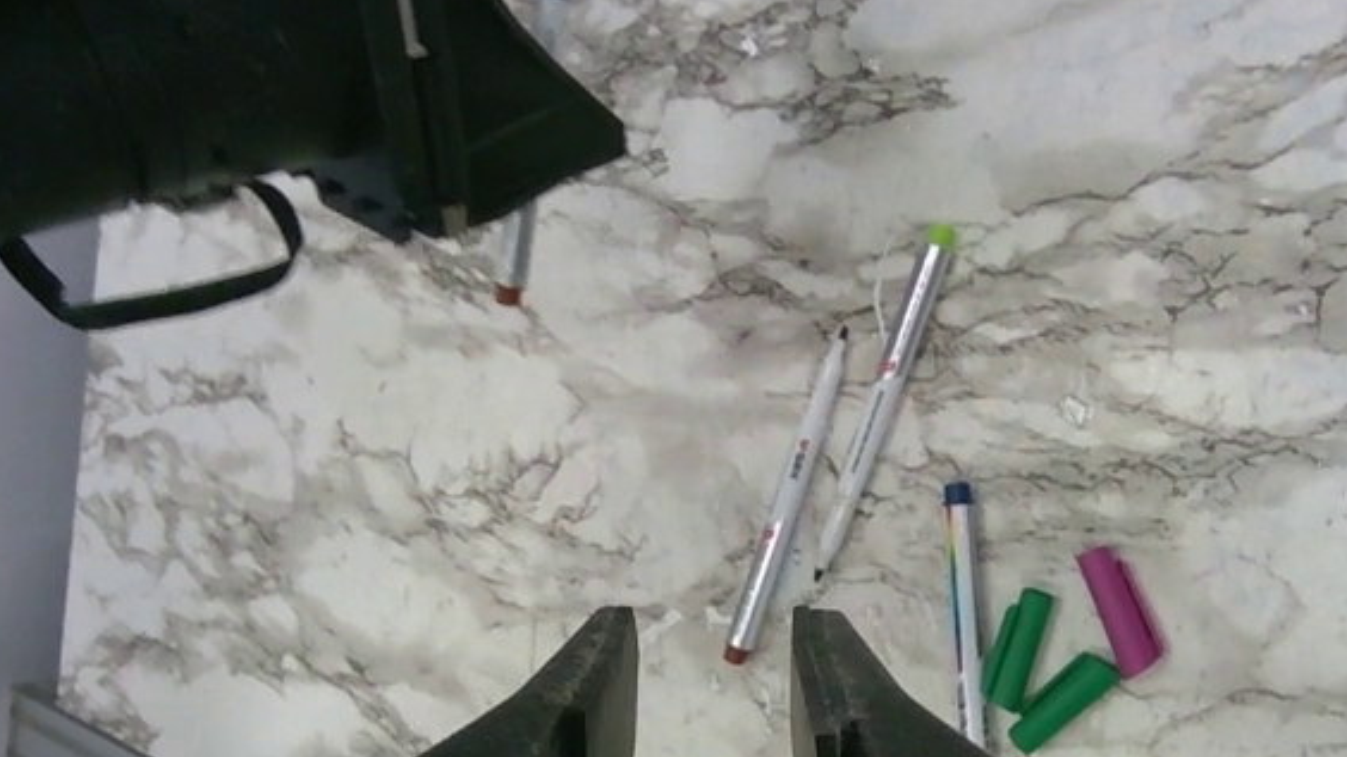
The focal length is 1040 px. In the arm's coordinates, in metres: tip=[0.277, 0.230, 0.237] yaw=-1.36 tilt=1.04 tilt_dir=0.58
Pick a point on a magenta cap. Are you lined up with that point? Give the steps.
Magenta cap: pixel (1111, 586)
Spot straight below the gripper: (1079, 585)
Gap right in the picture ≈ 0.010 m
Gap up in the picture ≈ 0.000 m
Picture right, in the arm's axes = (cos(yaw), sin(yaw)) = (cos(-1.36), sin(-1.36)) = (0.209, -0.978)
Picture up, in the arm's axes = (-sin(yaw), cos(yaw)) = (0.978, 0.209)
Move = gap right * picture right + gap up * picture up = 0.010 * (0.209, -0.978) + 0.000 * (0.978, 0.209) = (0.002, -0.010) m
Goal = tip + move = (0.277, 0.230) + (0.002, -0.010) = (0.279, 0.220) m
Distance to move = sqrt(0.002^2 + (-0.010)^2) = 0.010 m
Lined up (within 0.02 m)? 0.010 < 0.02, so yes
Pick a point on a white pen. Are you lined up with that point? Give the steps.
White pen: pixel (775, 545)
Spot straight below the gripper: (1079, 585)
Gap right in the picture ≈ -0.110 m
Gap up in the picture ≈ 0.014 m
Picture right, in the arm's axes = (cos(yaw), sin(yaw)) = (cos(-1.36), sin(-1.36)) = (0.209, -0.978)
Picture up, in the arm's axes = (-sin(yaw), cos(yaw)) = (0.978, 0.209)
Move = gap right * picture right + gap up * picture up = -0.110 * (0.209, -0.978) + 0.014 * (0.978, 0.209) = (-0.009, 0.111) m
Goal = tip + move = (0.277, 0.230) + (-0.009, 0.111) = (0.268, 0.341) m
Distance to move = sqrt((-0.009)^2 + 0.111^2) = 0.111 m
Lined up (within 0.02 m)? 0.111 >= 0.02, so no
